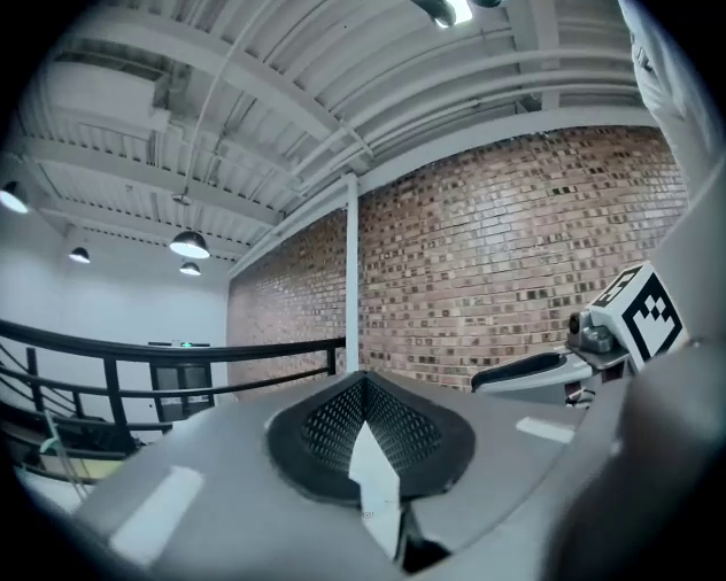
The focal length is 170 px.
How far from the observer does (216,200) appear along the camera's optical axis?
6.233 ft

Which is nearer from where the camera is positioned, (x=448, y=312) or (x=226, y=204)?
(x=448, y=312)

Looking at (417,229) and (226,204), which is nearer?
(417,229)

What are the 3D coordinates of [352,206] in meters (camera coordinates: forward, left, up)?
(1.464, 0.098, 0.759)

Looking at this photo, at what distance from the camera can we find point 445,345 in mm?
1015

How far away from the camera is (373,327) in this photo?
1.365 metres

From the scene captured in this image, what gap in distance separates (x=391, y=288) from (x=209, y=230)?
423.7 cm

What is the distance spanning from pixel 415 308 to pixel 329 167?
153.7cm

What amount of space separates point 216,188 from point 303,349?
8.807 feet

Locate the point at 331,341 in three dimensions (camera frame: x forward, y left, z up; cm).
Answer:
(136.8, 25.6, -41.6)

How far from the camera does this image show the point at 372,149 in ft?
5.457

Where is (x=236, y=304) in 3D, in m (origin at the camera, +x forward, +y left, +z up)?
(4.191, 3.513, -0.408)

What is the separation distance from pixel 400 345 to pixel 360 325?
39.5 centimetres

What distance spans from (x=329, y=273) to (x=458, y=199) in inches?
53.58

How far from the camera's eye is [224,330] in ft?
15.507

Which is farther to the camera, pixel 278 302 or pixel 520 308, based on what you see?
pixel 278 302

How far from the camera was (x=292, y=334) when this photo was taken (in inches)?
82.55

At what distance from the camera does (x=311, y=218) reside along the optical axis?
7.108ft

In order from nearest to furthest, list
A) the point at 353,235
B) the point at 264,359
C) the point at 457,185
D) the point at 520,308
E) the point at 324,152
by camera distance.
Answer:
the point at 520,308 < the point at 457,185 < the point at 353,235 < the point at 324,152 < the point at 264,359

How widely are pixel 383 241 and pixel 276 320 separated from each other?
6.511 ft

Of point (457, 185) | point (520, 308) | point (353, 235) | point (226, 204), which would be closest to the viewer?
point (520, 308)

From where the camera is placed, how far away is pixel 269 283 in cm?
276.9

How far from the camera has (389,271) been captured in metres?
1.341
